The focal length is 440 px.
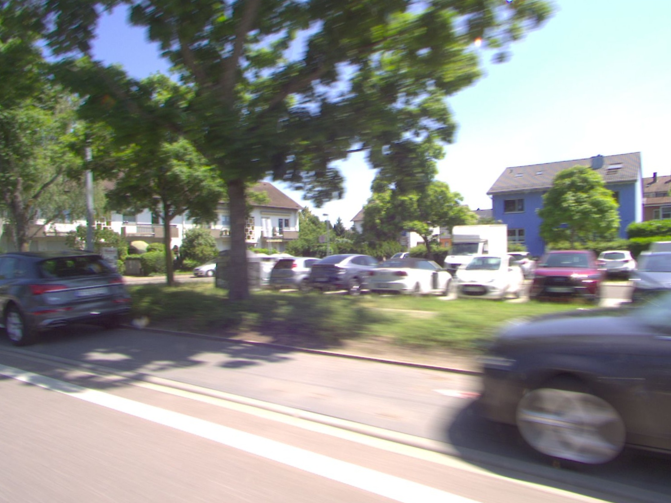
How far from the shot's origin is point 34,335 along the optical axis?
8.22 metres

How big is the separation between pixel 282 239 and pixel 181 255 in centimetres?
1370

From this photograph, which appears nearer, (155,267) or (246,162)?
(246,162)

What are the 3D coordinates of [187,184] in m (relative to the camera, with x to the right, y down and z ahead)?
(-6.39, -2.81, 19.64)

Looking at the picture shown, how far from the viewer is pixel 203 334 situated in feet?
27.1

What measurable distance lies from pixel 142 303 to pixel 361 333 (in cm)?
580

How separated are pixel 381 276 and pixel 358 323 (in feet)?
23.1

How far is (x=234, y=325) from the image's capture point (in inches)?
319

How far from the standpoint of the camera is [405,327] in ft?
21.8

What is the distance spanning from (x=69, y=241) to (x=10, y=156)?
20262 mm

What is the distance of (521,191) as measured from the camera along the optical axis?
40192 millimetres

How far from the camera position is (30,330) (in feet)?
26.7

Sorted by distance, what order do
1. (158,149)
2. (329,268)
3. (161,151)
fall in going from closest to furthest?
(158,149) < (161,151) < (329,268)

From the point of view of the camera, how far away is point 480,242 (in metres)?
25.3

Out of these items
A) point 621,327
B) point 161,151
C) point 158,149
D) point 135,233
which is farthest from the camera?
point 135,233

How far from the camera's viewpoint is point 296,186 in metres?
9.99

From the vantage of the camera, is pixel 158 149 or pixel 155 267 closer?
pixel 158 149

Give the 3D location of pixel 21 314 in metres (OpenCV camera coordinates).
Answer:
(-5.56, 1.08, 8.16)

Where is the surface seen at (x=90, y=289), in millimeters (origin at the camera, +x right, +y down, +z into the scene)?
(-4577, 688, 8573)

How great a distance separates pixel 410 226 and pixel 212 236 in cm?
2074

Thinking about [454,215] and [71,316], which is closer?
[71,316]

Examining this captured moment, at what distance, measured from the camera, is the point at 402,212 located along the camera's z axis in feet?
115

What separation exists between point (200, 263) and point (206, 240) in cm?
262
